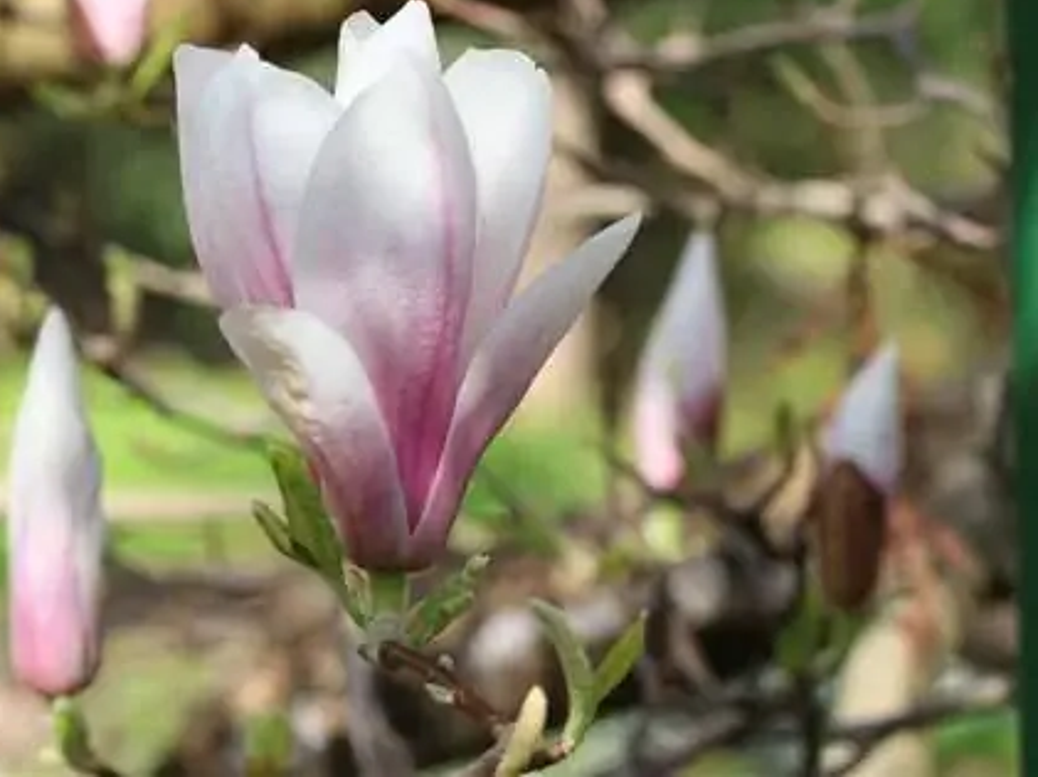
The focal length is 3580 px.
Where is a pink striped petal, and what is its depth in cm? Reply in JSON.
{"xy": [398, 255], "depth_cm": 63.9}
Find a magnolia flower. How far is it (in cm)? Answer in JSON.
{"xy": [383, 262], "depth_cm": 63.9}
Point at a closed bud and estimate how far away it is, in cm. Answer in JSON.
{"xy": [53, 521], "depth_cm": 76.3}
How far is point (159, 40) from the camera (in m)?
0.982
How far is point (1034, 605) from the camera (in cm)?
73.2
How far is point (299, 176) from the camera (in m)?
0.642
